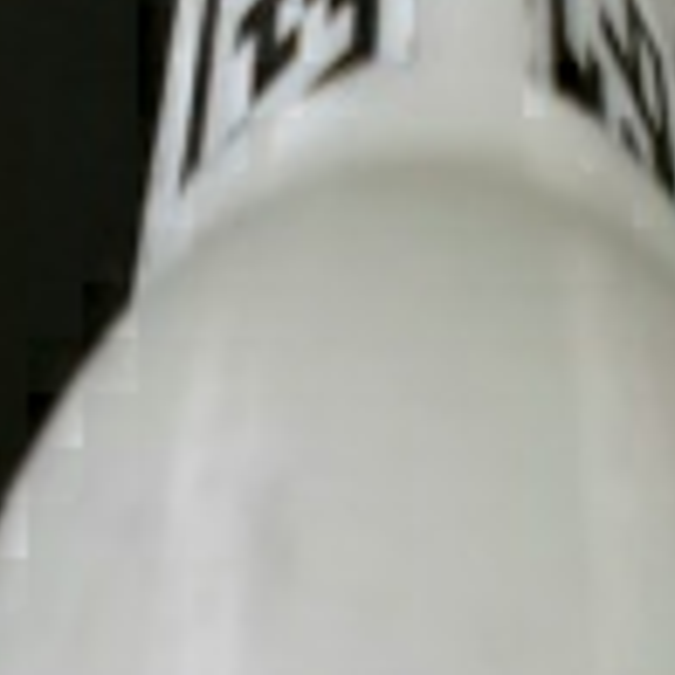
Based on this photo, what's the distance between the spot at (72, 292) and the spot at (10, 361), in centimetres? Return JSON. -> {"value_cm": 0.9}
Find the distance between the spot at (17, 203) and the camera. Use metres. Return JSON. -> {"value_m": 0.141}
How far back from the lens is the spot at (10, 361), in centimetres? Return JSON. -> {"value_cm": 13.4}
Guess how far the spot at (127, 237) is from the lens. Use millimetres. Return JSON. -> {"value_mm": 141}
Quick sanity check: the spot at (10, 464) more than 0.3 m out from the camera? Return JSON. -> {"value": false}
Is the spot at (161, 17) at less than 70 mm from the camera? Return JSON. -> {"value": false}
